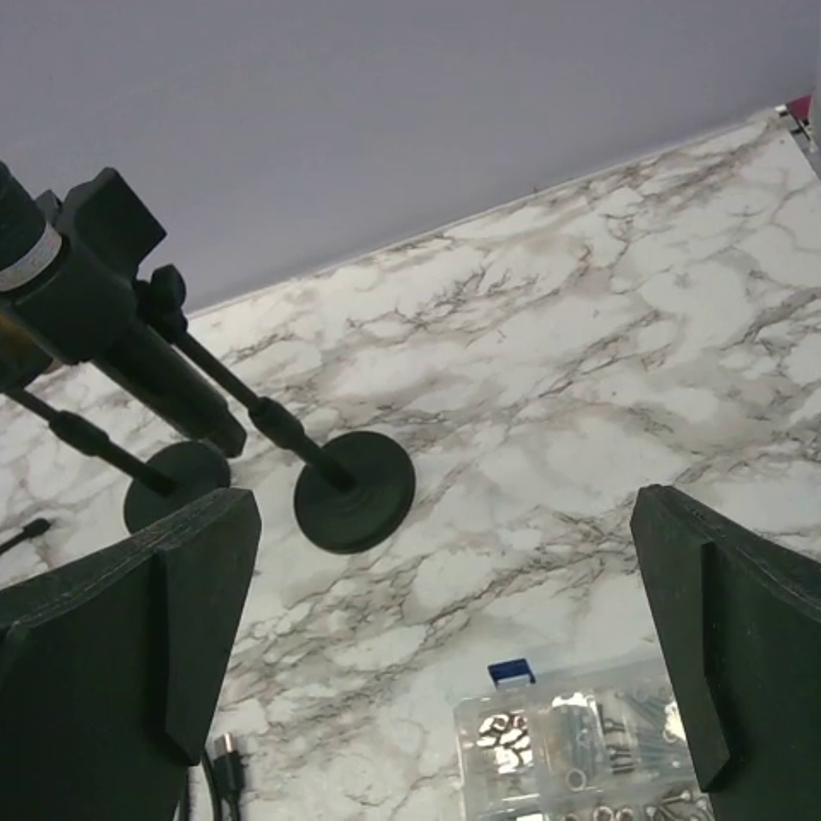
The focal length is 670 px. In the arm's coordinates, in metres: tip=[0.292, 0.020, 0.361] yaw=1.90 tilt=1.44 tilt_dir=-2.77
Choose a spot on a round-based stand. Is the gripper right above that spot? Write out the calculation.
Round-based stand: pixel (354, 520)
Going straight down, the gripper lands at: (629, 718)
Error right in the picture: about -0.199 m
Error up in the picture: about 0.159 m
Picture right, in the arm's axes = (cos(yaw), sin(yaw)) = (cos(1.90), sin(1.90)) = (-0.323, 0.946)
Picture up, in the arm's axes = (-sin(yaw), cos(yaw)) = (-0.946, -0.323)
Move = error right * picture right + error up * picture up = -0.199 * (-0.323, 0.946) + 0.159 * (-0.946, -0.323) = (-0.086, -0.240) m
Target = tip + move = (0.292, 0.020) + (-0.086, -0.240) = (0.206, -0.220) m
Length of the move = sqrt((-0.086)^2 + (-0.240)^2) = 0.255 m
Lined up (within 0.02 m)? 0.255 >= 0.02, so no
